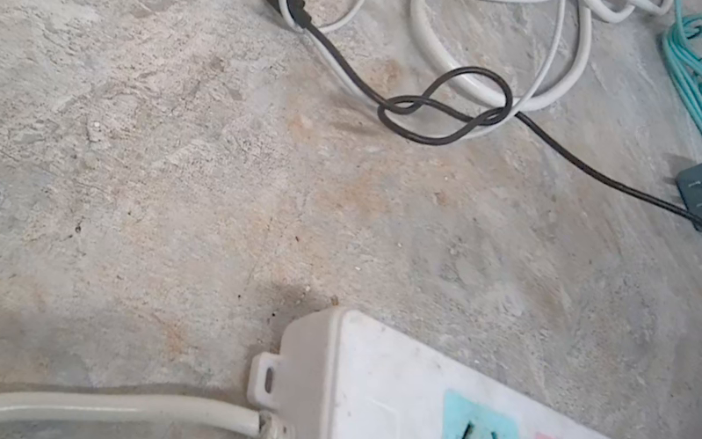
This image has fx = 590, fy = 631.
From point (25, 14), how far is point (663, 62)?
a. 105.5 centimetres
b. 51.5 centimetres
b
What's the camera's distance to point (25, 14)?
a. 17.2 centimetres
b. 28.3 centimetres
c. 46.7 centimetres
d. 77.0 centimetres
a
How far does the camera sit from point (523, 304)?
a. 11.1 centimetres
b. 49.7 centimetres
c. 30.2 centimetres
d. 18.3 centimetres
c
